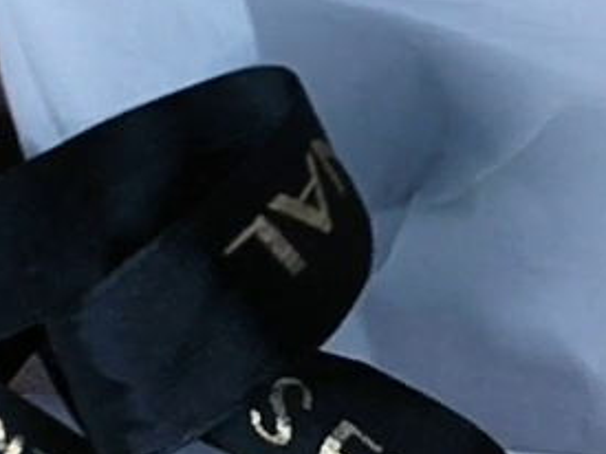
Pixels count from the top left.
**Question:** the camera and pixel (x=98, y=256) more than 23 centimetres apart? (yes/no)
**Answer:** no

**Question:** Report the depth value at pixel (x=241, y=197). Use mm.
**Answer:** Depth: 98 millimetres.

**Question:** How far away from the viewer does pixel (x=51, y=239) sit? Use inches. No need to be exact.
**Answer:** Roughly 4 inches.

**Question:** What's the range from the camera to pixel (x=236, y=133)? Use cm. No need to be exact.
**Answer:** 10 centimetres or so.

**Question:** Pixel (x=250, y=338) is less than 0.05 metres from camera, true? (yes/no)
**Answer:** no

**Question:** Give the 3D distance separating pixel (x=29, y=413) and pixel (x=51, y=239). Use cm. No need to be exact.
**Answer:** It comes to 4 centimetres.

